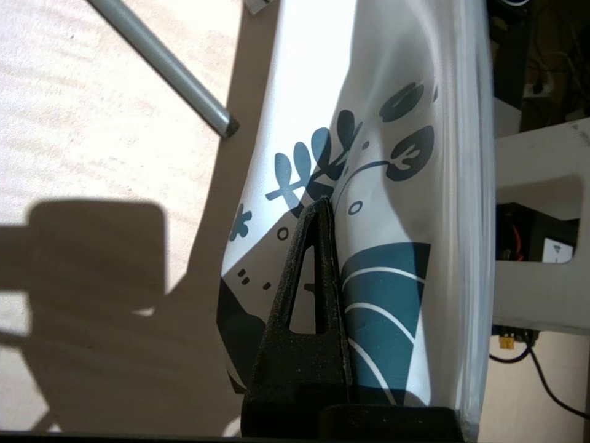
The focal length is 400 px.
viewer distance to the spot at (261, 43): 7.9 inches
less depth (the spot at (106, 395) vs the spot at (238, 55)): the spot at (106, 395)
proximity winner the spot at (180, 378) vs the spot at (27, 424): the spot at (27, 424)
sensor-to-spot at (0, 411) distance: 5.7 inches
the spot at (162, 271) distance to camera: 6.8 inches
dist the spot at (261, 43) to the spot at (106, 395): 6.9 inches
Euclidean the spot at (180, 378)–the spot at (0, 411): 2.6 inches
